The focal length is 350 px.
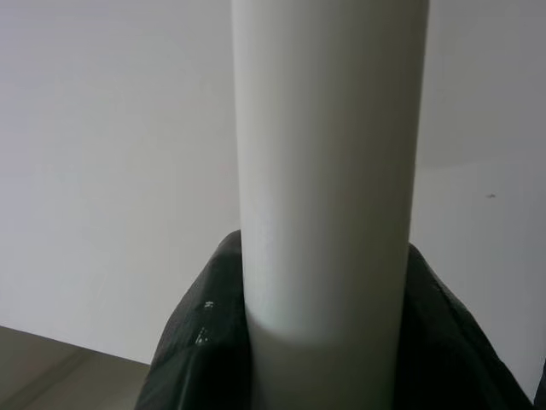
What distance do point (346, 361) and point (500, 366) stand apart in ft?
0.083

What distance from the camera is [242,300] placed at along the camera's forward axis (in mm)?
62

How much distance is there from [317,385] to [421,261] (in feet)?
0.108

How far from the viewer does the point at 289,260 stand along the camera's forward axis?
0.057 metres

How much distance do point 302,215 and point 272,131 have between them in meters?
0.014

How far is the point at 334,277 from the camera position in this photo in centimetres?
5.7

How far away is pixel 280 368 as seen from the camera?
6.1 cm

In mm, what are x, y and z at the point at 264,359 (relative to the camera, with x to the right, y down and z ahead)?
(-2, 27, 62)

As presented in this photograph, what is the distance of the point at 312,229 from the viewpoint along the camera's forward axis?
0.057 m

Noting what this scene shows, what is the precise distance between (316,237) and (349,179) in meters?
0.011

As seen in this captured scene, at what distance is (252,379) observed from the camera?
2.46 inches

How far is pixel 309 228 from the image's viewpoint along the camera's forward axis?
0.057m

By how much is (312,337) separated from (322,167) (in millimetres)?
28

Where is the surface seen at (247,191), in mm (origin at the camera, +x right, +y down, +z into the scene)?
(-5, -2, 60)

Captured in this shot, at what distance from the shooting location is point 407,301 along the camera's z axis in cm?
6.4

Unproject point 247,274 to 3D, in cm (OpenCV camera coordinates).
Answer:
(-0.5, 1.2, 6.2)

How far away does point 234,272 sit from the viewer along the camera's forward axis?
6.7 centimetres
